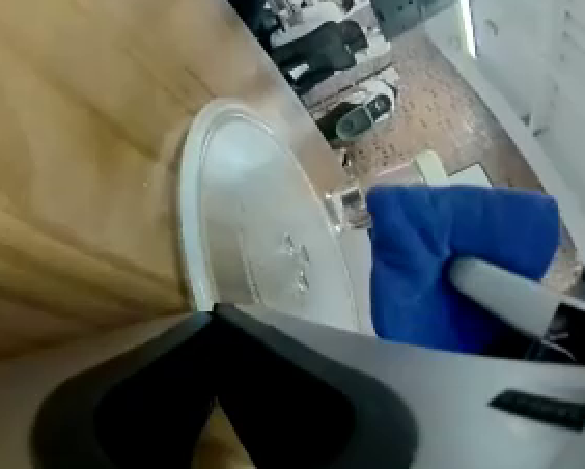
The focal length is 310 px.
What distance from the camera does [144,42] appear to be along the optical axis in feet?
0.463

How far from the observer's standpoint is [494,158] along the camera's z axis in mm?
3400

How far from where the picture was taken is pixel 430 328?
215mm

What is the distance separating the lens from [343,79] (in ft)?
12.520

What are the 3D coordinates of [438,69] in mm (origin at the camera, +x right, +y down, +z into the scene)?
(2013, -2024, 3701)

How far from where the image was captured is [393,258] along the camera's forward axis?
21.7 centimetres

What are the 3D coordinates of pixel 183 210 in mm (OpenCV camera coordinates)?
(-48, -10, 134)

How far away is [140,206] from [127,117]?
42mm

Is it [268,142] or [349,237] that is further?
[349,237]

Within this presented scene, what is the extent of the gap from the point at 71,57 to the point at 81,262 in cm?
8.4

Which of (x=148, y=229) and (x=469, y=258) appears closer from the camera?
(x=148, y=229)

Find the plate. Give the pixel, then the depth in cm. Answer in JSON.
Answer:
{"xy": [239, 221], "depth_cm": 18.0}

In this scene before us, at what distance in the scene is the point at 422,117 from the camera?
369.8 centimetres

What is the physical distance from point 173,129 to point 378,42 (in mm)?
2626

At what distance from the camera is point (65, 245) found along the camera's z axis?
0.078 meters

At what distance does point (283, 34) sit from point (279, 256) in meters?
2.421

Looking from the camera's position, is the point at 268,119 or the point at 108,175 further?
the point at 268,119

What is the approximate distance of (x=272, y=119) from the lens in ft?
1.075
